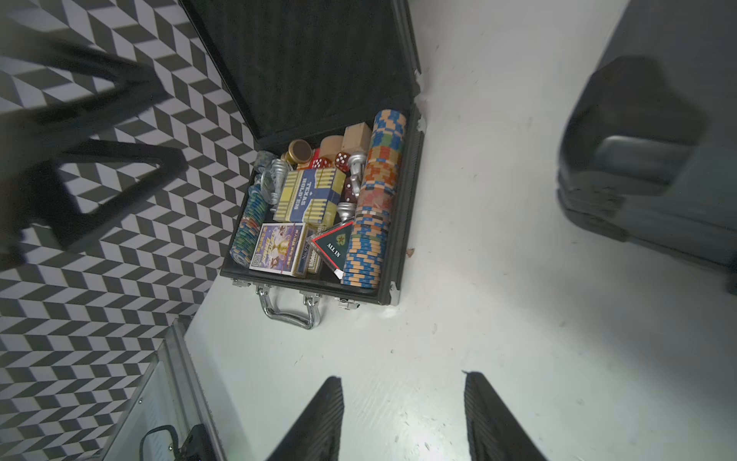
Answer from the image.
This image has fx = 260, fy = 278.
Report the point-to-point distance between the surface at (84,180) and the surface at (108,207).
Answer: ~13.7 inches
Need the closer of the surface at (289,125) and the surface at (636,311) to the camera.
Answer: the surface at (636,311)
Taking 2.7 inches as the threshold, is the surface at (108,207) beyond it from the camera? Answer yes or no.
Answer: yes
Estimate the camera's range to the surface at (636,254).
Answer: ~6.6 inches
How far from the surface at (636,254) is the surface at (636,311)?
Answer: ~1.4 inches
